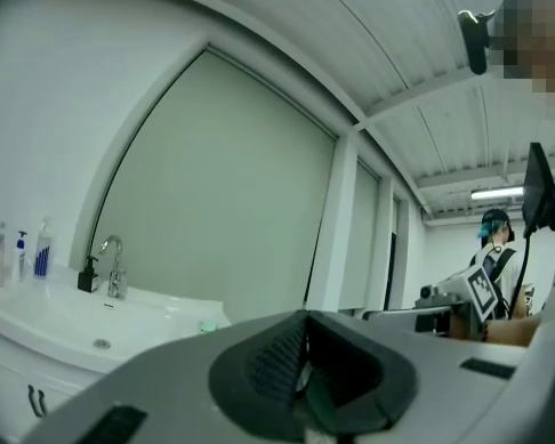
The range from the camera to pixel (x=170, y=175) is 95.0 centimetres.
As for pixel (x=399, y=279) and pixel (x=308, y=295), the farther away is pixel (x=399, y=279).
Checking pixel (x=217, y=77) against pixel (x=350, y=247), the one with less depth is pixel (x=217, y=77).
